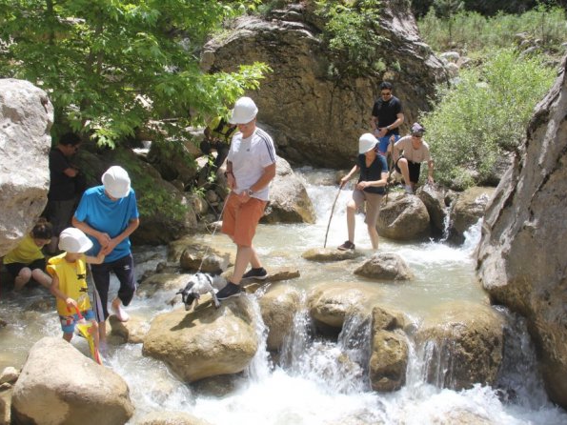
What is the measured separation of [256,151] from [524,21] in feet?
53.0

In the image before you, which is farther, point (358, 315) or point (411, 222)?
point (411, 222)

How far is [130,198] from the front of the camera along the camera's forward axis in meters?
5.34

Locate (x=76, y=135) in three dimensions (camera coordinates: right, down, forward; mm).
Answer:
(-2804, -1040, 7455)

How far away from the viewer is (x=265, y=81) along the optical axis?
14269 millimetres

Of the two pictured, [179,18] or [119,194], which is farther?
[179,18]

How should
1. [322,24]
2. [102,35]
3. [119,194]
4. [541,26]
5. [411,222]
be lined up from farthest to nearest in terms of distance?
[541,26]
[322,24]
[411,222]
[102,35]
[119,194]

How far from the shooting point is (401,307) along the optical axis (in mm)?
6316

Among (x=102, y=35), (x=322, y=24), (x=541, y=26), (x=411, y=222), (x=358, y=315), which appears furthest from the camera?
(x=541, y=26)

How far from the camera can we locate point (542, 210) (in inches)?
238

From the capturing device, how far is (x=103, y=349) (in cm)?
551

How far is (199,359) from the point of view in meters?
5.39

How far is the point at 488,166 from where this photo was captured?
10.4 metres

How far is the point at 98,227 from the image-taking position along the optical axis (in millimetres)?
5190

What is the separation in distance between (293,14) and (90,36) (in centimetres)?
796

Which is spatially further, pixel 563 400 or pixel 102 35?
pixel 102 35

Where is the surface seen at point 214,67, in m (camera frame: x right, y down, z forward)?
(-1.81, -3.83, 14.47)

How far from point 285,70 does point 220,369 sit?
1019 cm

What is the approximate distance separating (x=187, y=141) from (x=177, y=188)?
3.25 feet

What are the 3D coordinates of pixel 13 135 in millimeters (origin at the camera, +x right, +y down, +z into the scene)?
(-1934, -550, 3945)

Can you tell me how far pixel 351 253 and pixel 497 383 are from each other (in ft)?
9.31

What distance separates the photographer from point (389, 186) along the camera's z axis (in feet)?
36.8

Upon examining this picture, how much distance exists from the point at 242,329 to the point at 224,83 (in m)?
3.91
